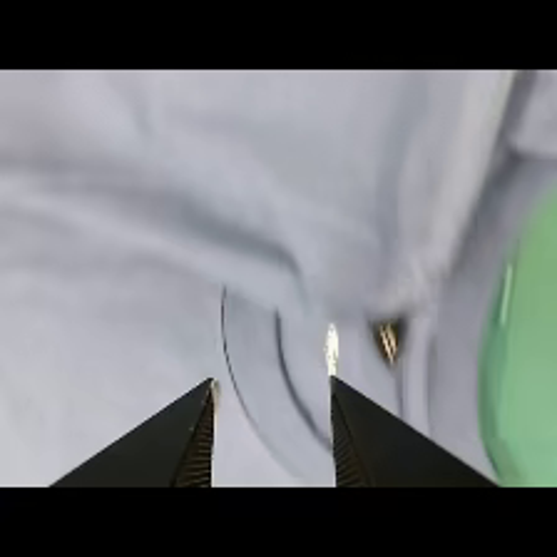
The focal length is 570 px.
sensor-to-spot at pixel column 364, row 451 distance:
12.3 cm
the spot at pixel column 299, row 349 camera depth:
25.8 cm
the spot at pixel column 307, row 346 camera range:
25.7 cm
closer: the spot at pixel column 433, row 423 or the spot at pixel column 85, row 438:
the spot at pixel column 433, row 423
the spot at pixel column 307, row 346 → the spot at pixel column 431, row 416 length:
6.2 cm
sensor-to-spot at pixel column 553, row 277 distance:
22.5 cm
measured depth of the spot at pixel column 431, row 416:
25.2 cm
